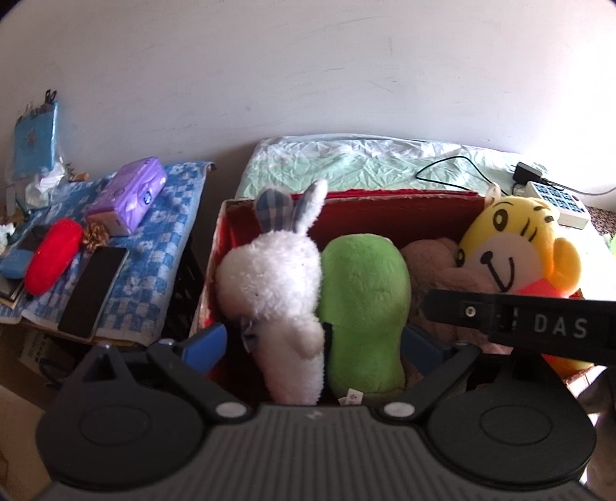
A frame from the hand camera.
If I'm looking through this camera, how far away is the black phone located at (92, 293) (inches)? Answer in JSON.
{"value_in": 12.5}
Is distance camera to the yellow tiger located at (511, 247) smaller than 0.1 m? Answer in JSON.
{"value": false}
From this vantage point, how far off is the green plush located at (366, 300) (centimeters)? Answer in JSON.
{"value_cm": 18.1}
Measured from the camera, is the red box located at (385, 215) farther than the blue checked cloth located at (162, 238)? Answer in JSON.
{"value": false}
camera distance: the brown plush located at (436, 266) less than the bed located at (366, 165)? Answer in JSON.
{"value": true}
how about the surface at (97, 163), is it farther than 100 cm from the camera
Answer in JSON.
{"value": false}
